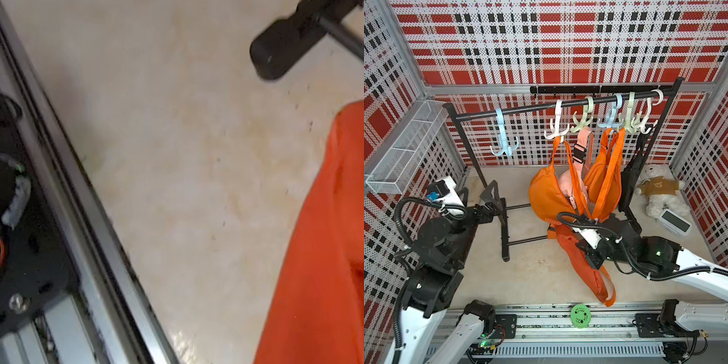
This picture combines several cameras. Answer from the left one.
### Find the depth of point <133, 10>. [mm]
511 mm

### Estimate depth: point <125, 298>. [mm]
402 mm

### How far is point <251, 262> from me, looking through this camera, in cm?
37 cm

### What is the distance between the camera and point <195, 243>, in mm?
392 mm

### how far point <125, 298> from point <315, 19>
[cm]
25 cm

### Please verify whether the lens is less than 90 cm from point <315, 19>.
Yes

